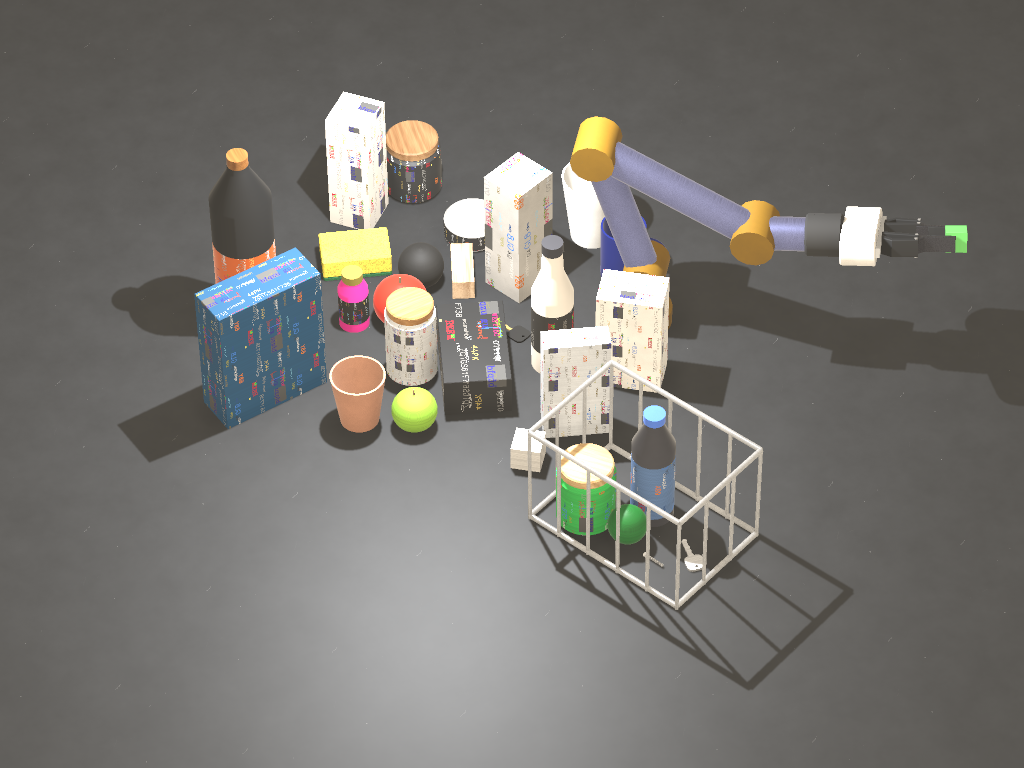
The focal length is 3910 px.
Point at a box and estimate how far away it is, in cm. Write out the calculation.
Pixel: (261, 337)
Opposite edges: (201, 365), (322, 310)
Apparent span = √((322 − 201)² + (365 − 310)²) = 133 px
Actual span ≈ 18.4 cm
Distance = focal length × actual span ÷ apparent span = 3910 × 18.4 ÷ 133 = 540.9 cm
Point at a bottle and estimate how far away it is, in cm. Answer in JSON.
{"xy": [654, 464], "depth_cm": 523.1}
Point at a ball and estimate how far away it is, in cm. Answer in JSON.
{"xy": [628, 524], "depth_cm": 525.8}
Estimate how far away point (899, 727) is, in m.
5.07
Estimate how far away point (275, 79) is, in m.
5.98
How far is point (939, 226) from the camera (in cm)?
538.9
